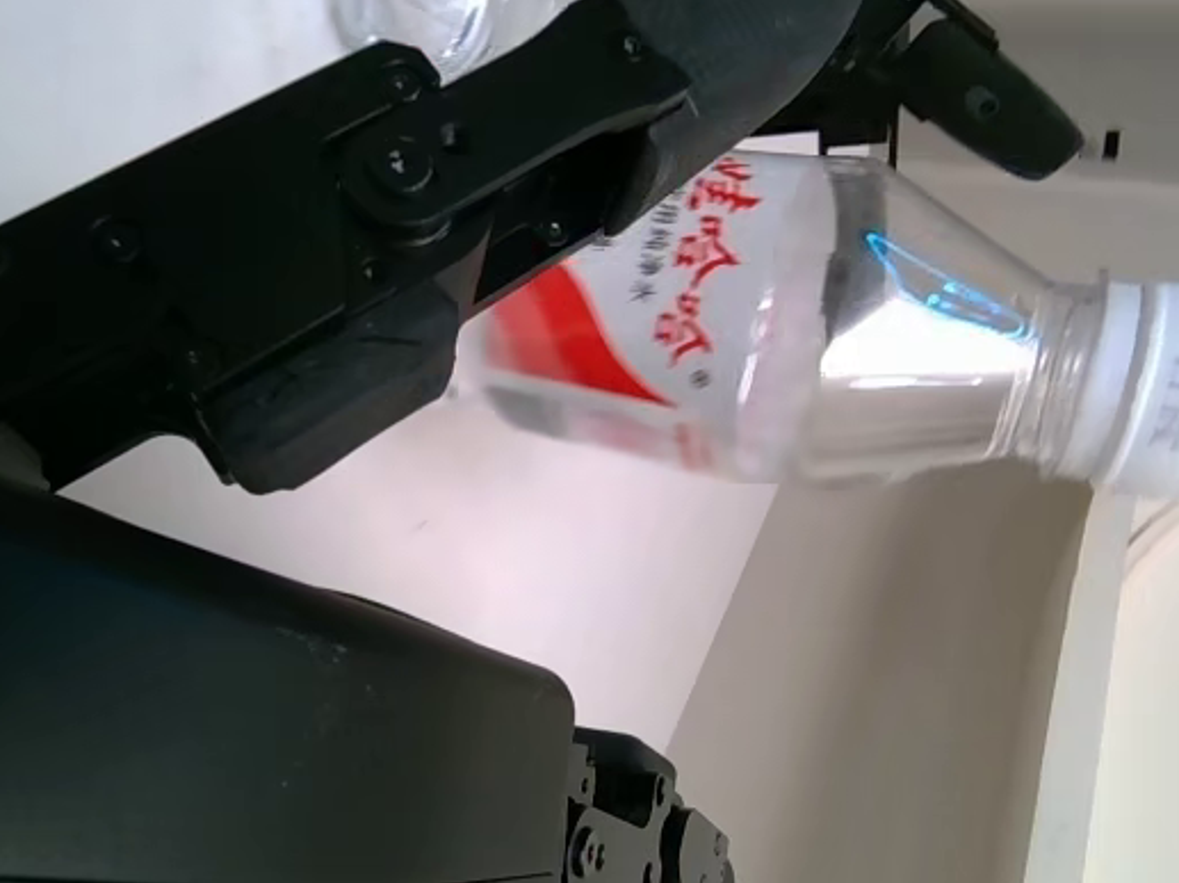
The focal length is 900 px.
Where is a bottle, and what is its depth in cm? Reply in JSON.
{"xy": [797, 320], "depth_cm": 12.9}
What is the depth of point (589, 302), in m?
0.139
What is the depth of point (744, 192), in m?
0.134
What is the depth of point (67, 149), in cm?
14.6
